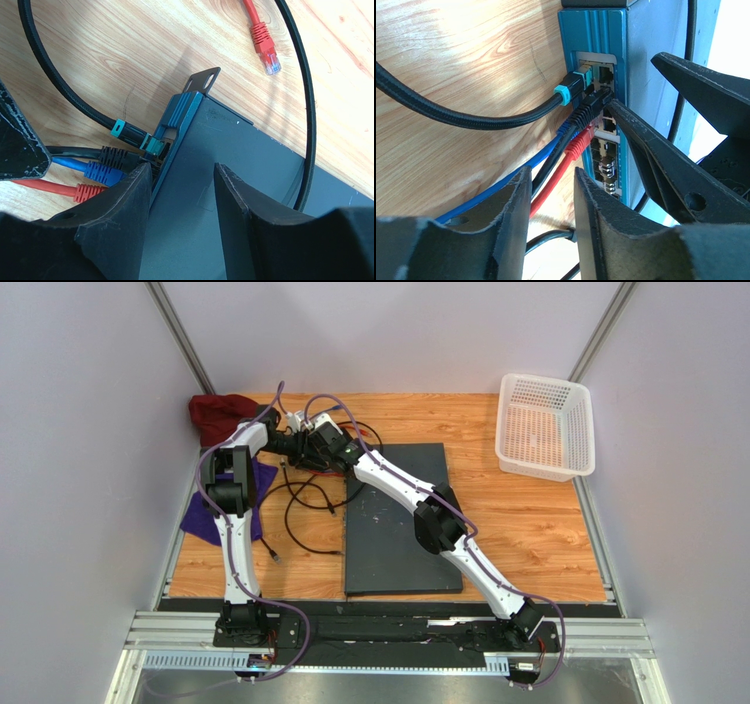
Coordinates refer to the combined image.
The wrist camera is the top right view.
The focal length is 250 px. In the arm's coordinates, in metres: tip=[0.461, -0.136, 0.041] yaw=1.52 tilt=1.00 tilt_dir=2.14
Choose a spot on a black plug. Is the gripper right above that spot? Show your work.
Black plug: pixel (592, 107)
Spot straight below the gripper: (552, 174)
Error right in the picture ≈ 0.037 m
Error up in the picture ≈ 0.034 m
Picture right, in the arm's axes = (cos(yaw), sin(yaw)) = (cos(1.52), sin(1.52)) = (0.051, 0.999)
Picture up, in the arm's axes = (-sin(yaw), cos(yaw)) = (-0.999, 0.051)
Move = error right × picture right + error up × picture up = 0.037 × (0.051, 0.999) + 0.034 × (-0.999, 0.051) = (-0.032, 0.039) m
Goal = tip + move = (0.461, -0.136) + (-0.032, 0.039) = (0.429, -0.097) m
Distance to move = √((-0.032)² + 0.039²) = 0.050 m
Lined up (within 0.02 m)? 0.050 ≥ 0.02, so no
